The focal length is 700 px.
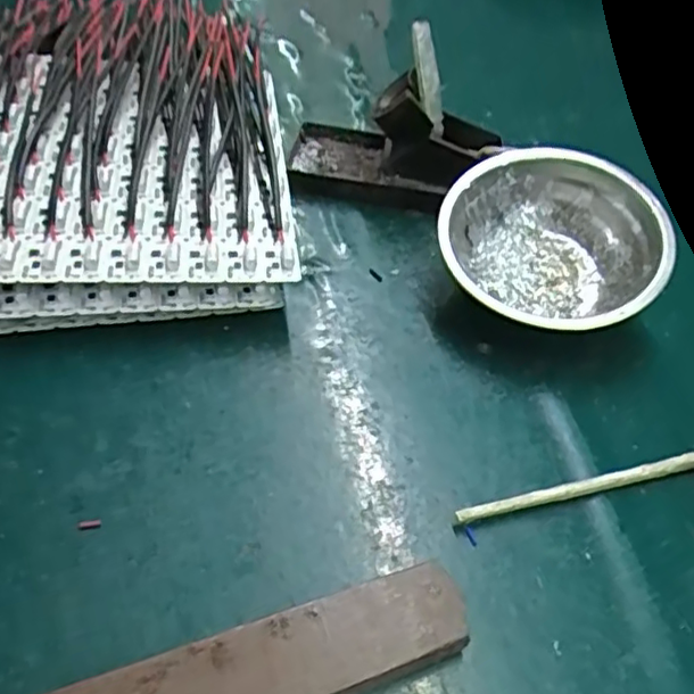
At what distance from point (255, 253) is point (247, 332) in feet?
0.140

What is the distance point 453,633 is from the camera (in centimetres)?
25.8

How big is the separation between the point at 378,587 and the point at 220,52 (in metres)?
0.384

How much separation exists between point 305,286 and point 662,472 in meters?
0.215

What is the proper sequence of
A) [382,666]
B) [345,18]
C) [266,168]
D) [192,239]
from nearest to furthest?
[382,666], [192,239], [266,168], [345,18]

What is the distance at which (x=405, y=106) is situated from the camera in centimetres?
44.6

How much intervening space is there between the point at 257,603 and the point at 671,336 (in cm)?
28.3

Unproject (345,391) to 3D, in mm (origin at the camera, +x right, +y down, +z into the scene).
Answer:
(-1, 23, 354)

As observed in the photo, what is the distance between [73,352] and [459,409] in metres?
0.199

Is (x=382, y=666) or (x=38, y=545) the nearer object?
(x=382, y=666)

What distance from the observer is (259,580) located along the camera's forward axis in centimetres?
28.2

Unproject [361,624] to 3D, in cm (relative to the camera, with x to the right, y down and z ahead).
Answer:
(0.5, 10.5, 25.8)

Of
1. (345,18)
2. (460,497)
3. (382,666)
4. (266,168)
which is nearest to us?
(382,666)

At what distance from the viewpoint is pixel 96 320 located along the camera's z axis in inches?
14.41

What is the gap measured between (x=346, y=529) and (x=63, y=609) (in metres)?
0.117

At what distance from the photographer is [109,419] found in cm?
33.0

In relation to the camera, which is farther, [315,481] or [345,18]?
[345,18]

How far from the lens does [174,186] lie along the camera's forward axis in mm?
399

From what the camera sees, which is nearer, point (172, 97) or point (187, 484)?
point (187, 484)

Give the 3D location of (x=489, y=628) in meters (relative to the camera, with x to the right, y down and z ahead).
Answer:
(0.058, 0.114, 0.275)

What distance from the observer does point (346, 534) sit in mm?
301

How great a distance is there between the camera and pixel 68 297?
356mm

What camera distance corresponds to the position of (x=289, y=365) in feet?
1.206
